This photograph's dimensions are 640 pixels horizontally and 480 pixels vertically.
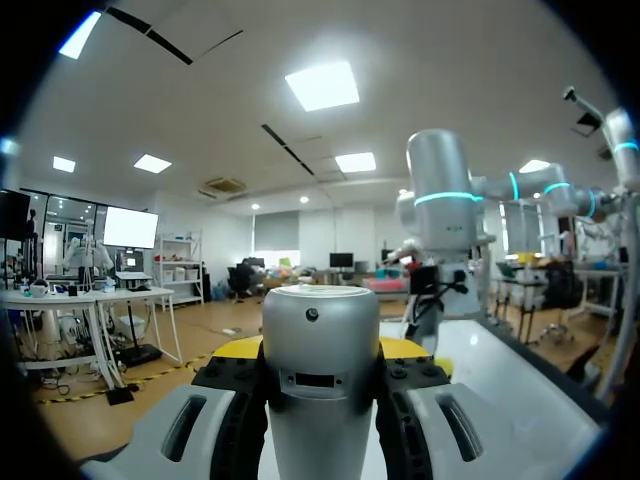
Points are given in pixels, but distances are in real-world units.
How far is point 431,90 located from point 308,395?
247.9 centimetres

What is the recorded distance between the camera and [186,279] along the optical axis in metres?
3.912

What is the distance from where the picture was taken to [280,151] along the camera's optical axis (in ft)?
9.577

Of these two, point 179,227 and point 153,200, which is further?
point 179,227

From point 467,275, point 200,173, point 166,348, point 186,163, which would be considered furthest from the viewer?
point 200,173

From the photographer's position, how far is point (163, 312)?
3.027 meters

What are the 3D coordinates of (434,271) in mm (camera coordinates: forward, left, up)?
(270, -155, -34)

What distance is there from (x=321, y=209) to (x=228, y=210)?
8.345ft

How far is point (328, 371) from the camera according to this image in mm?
69

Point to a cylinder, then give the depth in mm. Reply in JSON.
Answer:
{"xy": [320, 370], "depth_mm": 69}

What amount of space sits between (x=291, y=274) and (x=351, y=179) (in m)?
2.513

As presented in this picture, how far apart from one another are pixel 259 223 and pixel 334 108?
4357 mm

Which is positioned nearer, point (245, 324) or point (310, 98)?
point (310, 98)

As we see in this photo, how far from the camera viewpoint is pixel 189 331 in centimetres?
236.7

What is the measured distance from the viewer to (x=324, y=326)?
0.072m

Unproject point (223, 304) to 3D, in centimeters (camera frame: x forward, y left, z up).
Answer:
(435.8, 233.0, -131.1)

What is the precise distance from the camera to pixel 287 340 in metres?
0.073

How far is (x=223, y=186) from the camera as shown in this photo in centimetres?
401.0
